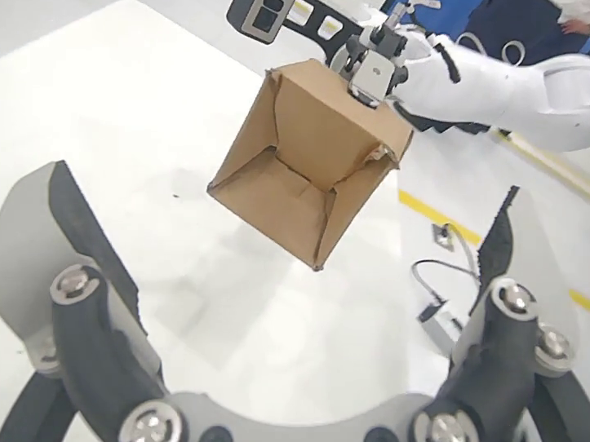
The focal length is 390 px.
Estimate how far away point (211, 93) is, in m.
0.620
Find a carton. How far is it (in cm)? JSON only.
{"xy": [303, 142], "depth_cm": 20.7}
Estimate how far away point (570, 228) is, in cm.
273.0
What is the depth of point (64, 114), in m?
0.442
